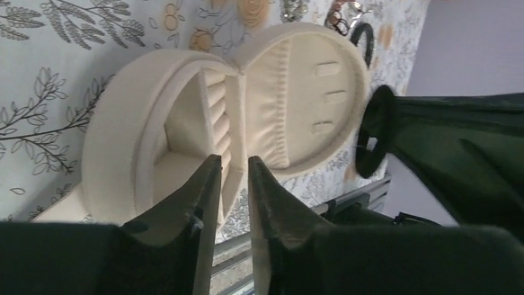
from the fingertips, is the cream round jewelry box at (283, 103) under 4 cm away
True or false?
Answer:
False
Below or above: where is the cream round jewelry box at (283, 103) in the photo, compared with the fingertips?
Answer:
Above
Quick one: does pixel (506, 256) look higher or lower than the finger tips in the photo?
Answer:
Lower
